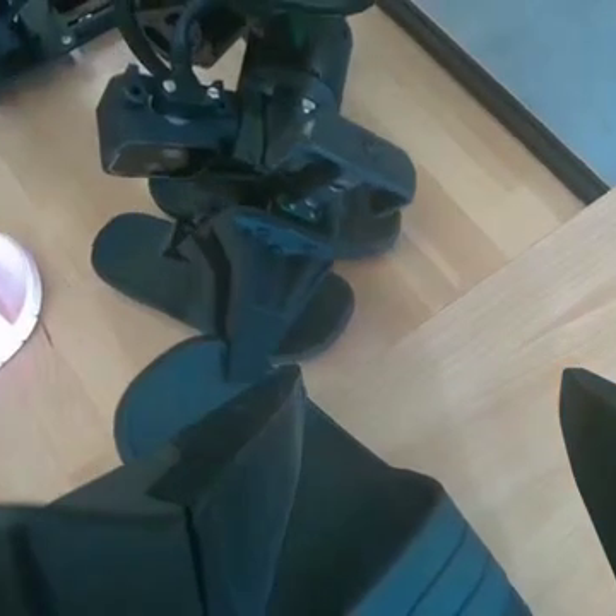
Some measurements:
Q1. Is the slide at (353, 512) left or right of the gripper, and by how much?
A1. left by 2.8cm

Q2. Is the slide at (353, 512) beyond where the jaws end up after a 7cm advance along their pointing direction? (Y/N)
A2. Y

